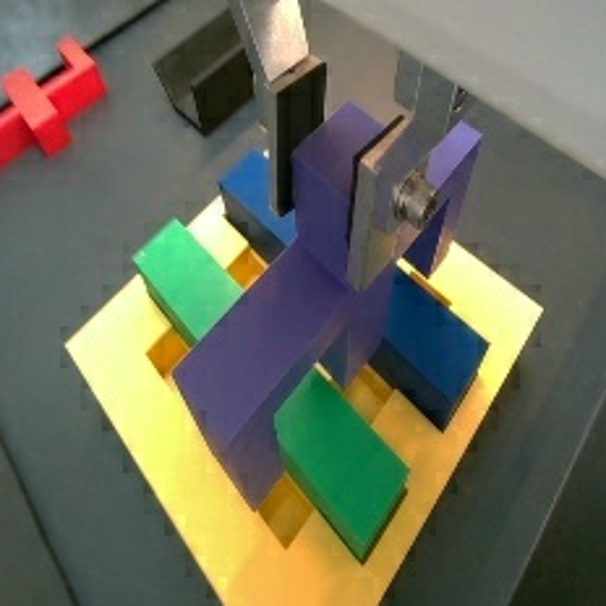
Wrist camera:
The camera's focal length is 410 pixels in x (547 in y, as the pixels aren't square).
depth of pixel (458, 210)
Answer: 20.9 cm
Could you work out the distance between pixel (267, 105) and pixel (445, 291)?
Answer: 18.8 cm
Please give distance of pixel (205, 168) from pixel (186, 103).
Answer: 8.6 cm
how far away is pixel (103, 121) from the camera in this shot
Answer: 48.1 cm
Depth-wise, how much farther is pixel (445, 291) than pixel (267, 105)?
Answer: 14.8 cm
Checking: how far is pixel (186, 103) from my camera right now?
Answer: 47.3 cm
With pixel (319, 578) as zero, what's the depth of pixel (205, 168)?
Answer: 22.3 cm
